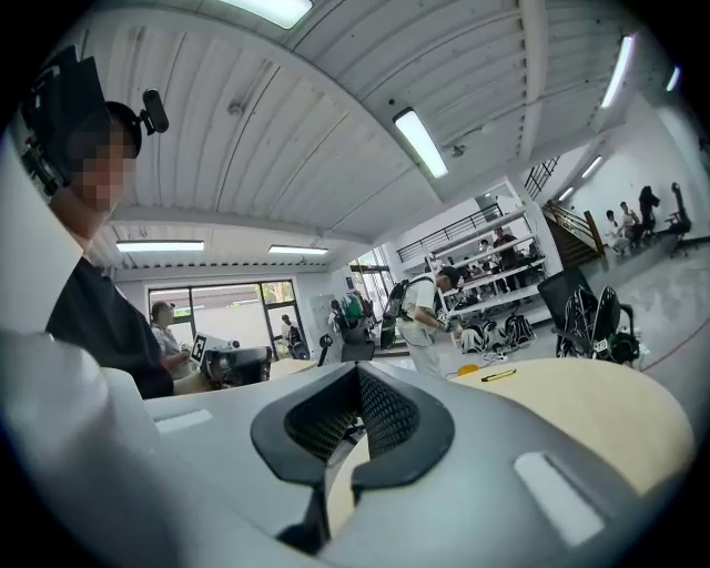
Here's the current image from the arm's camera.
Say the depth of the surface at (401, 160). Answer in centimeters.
Somewhere near 191.2 cm.
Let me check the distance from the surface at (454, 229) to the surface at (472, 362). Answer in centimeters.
Just about 761.1 cm.
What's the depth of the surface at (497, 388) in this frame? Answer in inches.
The surface at (497, 388) sits about 20.4 in away.
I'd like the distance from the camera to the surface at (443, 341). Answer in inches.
It's roughly 128.4 in from the lens.
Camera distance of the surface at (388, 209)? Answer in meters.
Around 3.120 m.
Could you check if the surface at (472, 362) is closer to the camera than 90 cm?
No.
